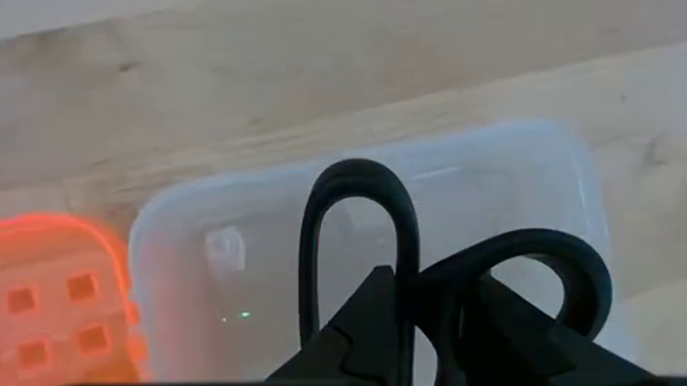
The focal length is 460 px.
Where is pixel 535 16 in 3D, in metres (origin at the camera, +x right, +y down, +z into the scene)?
(0.073, -0.067, 0.168)

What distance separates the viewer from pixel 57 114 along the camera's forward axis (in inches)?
6.09

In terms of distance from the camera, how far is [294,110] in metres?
0.160

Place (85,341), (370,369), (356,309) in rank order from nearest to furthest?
(370,369)
(356,309)
(85,341)

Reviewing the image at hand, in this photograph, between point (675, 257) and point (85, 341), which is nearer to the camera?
point (85, 341)

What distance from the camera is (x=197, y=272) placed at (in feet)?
0.485

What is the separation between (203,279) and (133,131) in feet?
0.178

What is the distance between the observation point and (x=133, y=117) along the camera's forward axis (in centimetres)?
15.6

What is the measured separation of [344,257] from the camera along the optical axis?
157 millimetres

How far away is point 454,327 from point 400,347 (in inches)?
0.68

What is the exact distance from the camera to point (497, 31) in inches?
6.55

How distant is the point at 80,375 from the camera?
14.3cm

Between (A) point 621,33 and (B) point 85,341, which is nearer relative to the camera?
(B) point 85,341

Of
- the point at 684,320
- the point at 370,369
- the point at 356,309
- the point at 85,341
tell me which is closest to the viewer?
the point at 370,369

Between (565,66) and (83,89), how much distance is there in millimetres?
170

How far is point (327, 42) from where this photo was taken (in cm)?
16.1

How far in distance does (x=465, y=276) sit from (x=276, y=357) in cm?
8.4

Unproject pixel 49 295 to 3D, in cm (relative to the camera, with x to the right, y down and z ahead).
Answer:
(-8.8, 3.1, 14.4)

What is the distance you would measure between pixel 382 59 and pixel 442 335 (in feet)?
0.341

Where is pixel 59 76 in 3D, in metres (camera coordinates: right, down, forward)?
(-0.092, -0.038, 0.155)

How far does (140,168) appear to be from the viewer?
15.5 centimetres

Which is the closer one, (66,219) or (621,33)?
(66,219)

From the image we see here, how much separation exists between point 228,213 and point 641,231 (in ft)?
0.506
